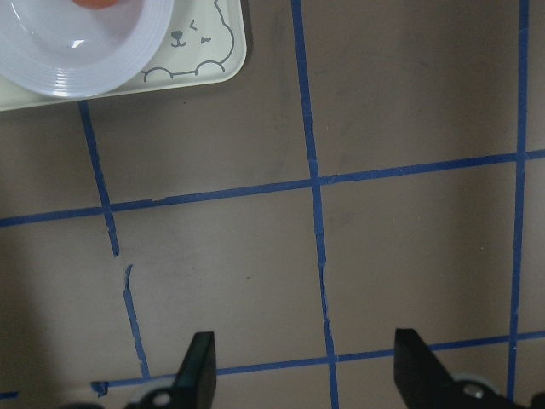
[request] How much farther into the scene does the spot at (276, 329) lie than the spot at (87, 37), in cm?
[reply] Approx. 9.3 cm.
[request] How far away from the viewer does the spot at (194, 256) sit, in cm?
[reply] Approx. 47.0 cm.
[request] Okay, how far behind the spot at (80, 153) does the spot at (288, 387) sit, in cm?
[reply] Approx. 8.7 cm.
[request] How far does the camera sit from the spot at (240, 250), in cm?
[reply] Approx. 47.0 cm.
